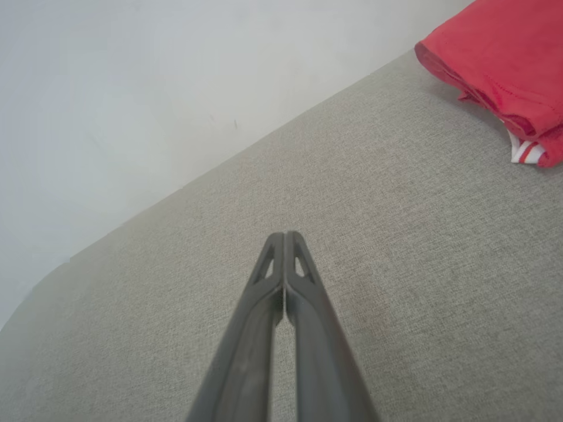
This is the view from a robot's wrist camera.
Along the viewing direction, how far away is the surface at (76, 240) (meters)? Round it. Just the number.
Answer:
0.76
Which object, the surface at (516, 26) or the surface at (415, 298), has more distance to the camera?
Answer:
surface at (516, 26)
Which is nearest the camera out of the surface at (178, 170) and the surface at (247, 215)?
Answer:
surface at (247, 215)
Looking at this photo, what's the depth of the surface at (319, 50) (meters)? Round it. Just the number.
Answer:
0.54
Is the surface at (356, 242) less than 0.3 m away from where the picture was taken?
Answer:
yes
